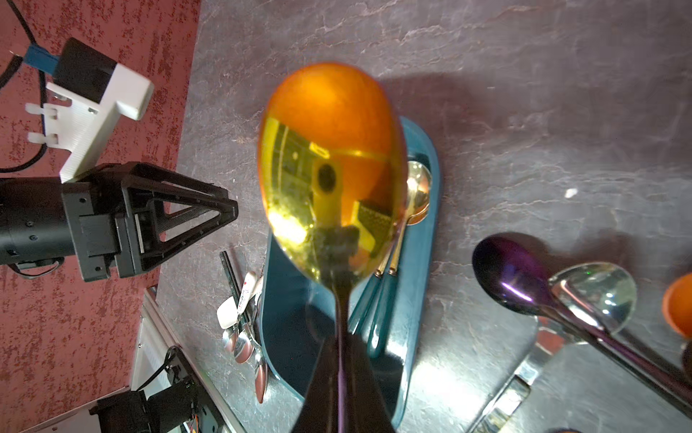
The 3D distance between the point at (378, 324) and the point at (199, 393) comes to 42.2 centimeters.
Between the point at (510, 144) and the point at (374, 324), the distance is 19.8 centimeters.
The photo places the point at (225, 355) at a depth of 42.2 centimeters.
In this photo, of the point at (510, 144) and the point at (199, 393), the one closer to the camera is the point at (510, 144).
Comparing how far the point at (260, 237) and the point at (374, 324) are from the camera, the nearer is the point at (374, 324).
